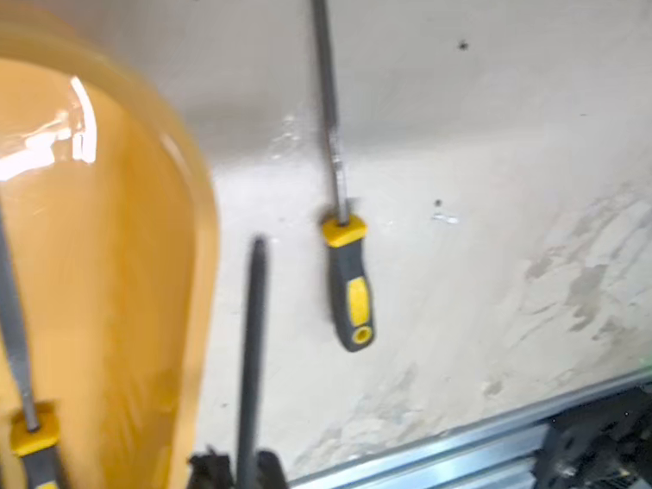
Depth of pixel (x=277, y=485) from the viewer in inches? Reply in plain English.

Along the camera's viewing axis, pixel (x=277, y=485) is 3.5 inches out.

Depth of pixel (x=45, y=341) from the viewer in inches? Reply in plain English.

Along the camera's viewing axis, pixel (x=45, y=341) is 7.8 inches out.

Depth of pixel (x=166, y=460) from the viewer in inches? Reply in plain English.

Along the camera's viewing axis, pixel (x=166, y=460) is 6.6 inches out.

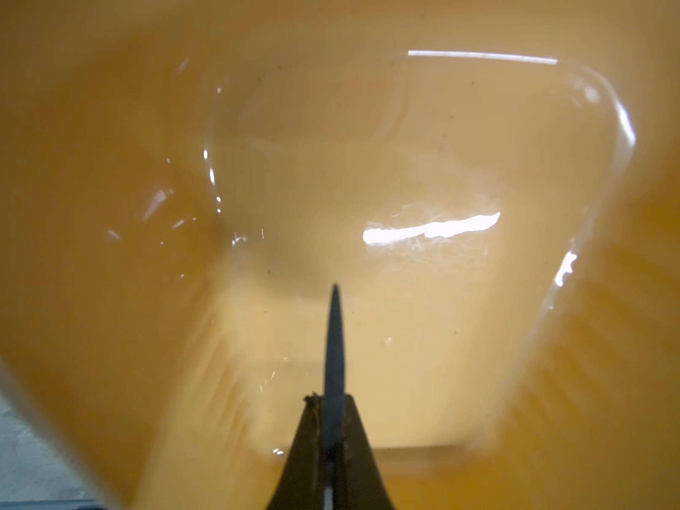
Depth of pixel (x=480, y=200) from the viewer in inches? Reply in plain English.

Along the camera's viewing axis, pixel (x=480, y=200) is 3.9 inches out.

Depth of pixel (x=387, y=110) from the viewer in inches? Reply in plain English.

Along the camera's viewing axis, pixel (x=387, y=110) is 3.3 inches out.

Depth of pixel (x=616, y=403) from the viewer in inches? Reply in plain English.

Along the camera's viewing axis, pixel (x=616, y=403) is 3.9 inches out.

